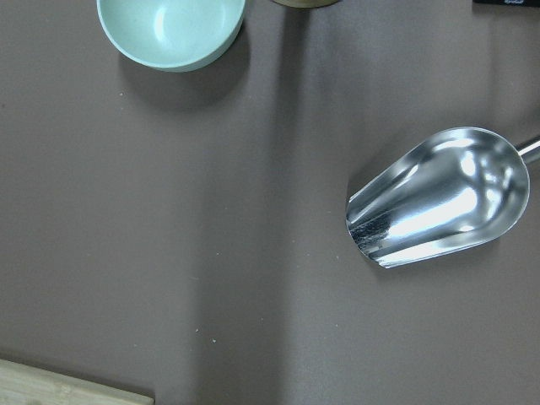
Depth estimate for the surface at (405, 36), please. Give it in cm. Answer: 37.0 centimeters
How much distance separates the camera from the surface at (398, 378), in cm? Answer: 35.7 centimeters
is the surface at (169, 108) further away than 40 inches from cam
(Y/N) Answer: N
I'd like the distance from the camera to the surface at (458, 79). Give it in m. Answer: 0.363 meters
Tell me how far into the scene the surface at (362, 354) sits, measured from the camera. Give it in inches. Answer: 14.2 inches
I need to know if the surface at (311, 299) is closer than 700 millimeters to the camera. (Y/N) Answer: Y
